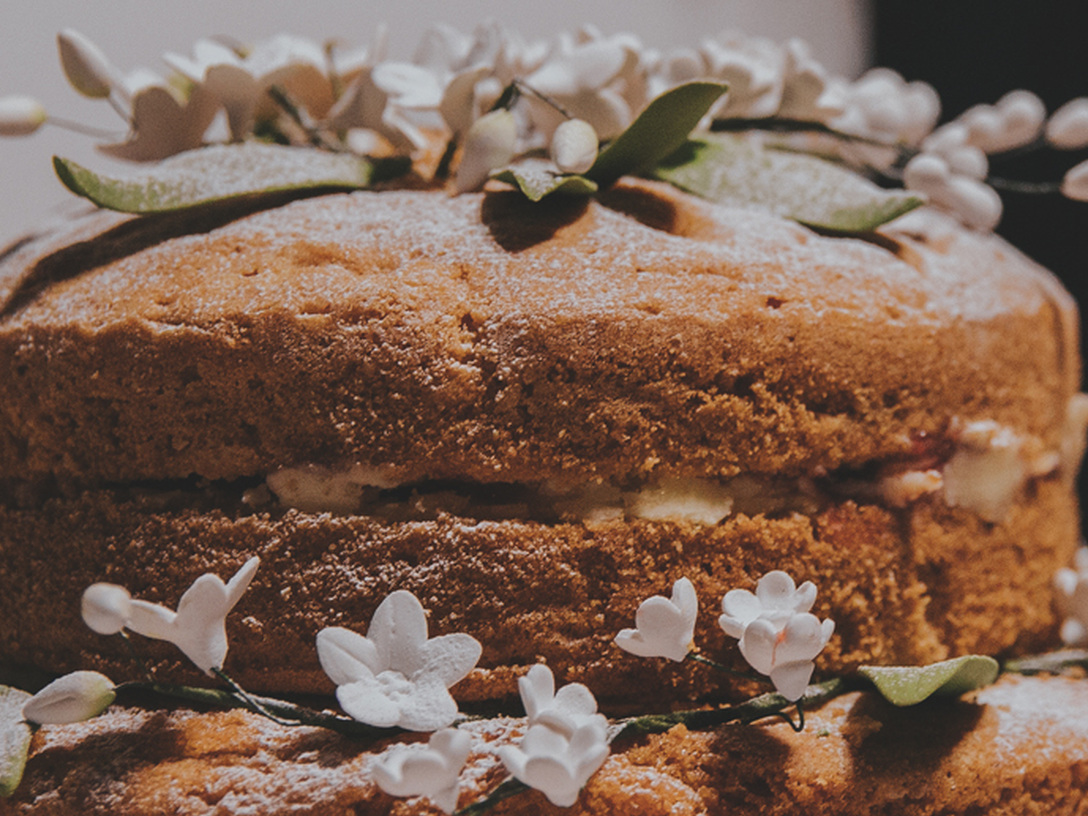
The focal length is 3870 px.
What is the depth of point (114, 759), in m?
0.610
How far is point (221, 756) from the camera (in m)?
0.608
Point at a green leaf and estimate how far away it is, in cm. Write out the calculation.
Pixel: (218, 175)
Endpoints: (54, 175), (382, 169)
Apparent span = sqrt((382 - 54)^2 + (175 - 169)^2) = 328 px
True span: about 5.5 cm
Distance = focal length * true span / apparent span = 3870 * 5.5 / 328 = 64.9 cm
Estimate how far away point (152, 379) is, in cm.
61.9
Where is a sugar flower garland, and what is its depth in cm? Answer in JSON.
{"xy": [376, 693], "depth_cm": 59.7}
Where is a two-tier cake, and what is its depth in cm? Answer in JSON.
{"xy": [477, 636], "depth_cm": 61.6}
